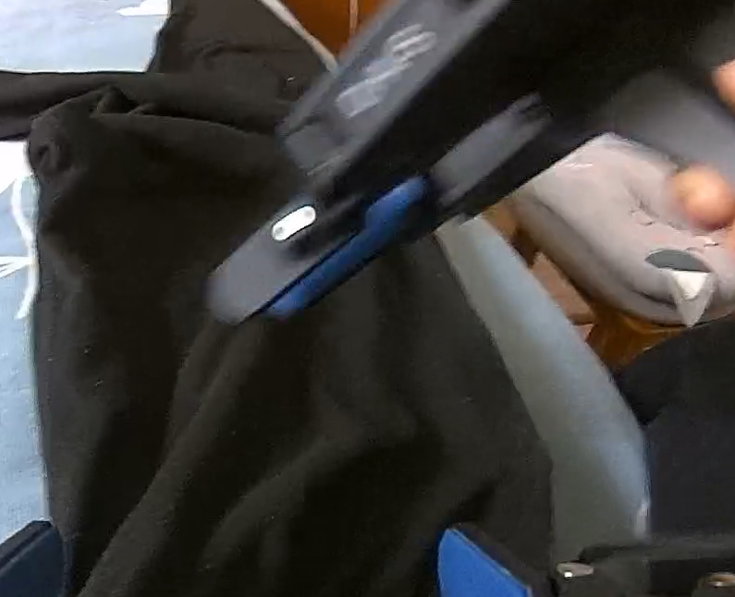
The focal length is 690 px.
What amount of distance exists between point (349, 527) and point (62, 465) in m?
0.087

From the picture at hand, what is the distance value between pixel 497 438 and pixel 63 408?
0.451 ft

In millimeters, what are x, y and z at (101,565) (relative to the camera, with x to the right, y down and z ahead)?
(-65, 67, 152)

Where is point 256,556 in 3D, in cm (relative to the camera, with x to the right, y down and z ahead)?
(-2.6, 6.4, 15.9)

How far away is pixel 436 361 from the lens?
231 mm

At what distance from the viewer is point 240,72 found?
431 mm

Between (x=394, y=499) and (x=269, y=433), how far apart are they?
0.041 meters

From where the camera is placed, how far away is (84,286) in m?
0.234

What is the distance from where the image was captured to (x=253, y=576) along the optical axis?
0.156 metres

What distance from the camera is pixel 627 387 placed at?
269mm

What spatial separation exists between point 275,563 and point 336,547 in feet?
0.058

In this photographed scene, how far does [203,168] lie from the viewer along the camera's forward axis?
0.305m

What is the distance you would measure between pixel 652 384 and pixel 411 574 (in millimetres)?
149

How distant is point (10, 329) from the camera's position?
23.1 centimetres

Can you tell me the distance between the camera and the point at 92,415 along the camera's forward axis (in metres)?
0.196

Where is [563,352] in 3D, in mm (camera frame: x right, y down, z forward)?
(80, 21, 270)

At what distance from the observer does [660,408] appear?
0.836ft
